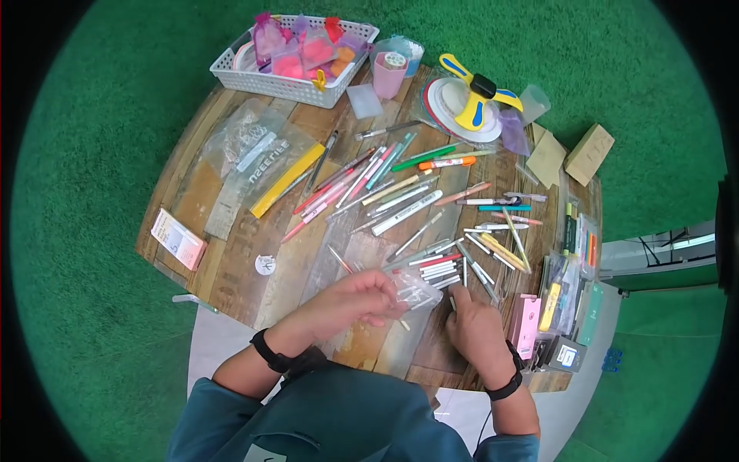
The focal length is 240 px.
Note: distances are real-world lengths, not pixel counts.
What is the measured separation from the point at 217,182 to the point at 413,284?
419 millimetres

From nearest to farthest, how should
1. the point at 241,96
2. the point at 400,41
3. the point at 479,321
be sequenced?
the point at 479,321 < the point at 400,41 < the point at 241,96

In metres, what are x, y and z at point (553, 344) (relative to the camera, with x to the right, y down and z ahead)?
(0.370, 0.223, 0.340)

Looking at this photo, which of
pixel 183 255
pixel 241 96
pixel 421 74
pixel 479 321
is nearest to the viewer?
pixel 479 321

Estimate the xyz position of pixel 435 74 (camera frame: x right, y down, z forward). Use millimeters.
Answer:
(159, -406, 483)

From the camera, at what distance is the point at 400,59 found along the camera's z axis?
35.6 cm

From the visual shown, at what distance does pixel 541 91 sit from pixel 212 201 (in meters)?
0.767

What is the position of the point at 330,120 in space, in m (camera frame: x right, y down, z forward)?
(-0.085, -0.230, 0.434)

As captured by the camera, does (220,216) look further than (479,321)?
Yes

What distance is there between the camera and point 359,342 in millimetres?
375

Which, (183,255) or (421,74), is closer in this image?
(183,255)

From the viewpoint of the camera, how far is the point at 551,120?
458mm

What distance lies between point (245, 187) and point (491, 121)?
1.793 feet

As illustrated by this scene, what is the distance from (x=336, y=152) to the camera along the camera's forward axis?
0.426 m

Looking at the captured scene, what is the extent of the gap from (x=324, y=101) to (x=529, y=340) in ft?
2.084

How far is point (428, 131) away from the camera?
1.471ft

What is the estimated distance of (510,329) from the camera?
15.41 inches

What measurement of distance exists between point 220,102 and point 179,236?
327 millimetres

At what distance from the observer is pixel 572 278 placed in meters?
0.381

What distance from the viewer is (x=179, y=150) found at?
0.384 m

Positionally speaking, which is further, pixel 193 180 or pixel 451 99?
pixel 451 99

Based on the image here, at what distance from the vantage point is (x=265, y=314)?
14.42 inches

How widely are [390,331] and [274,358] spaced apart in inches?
7.70
